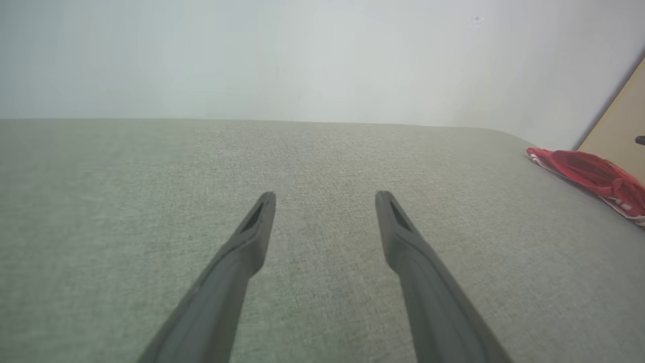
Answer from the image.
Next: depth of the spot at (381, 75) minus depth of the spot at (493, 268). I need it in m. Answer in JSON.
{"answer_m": 0.376}
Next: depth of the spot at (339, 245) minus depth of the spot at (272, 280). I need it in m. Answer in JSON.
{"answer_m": 0.027}
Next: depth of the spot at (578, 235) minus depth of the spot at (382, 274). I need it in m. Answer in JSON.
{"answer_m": 0.081}
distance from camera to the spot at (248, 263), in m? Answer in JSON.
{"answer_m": 0.083}
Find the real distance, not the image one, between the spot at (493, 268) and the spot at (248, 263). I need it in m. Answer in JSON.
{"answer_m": 0.166}
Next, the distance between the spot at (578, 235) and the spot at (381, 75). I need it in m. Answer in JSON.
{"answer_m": 0.450}
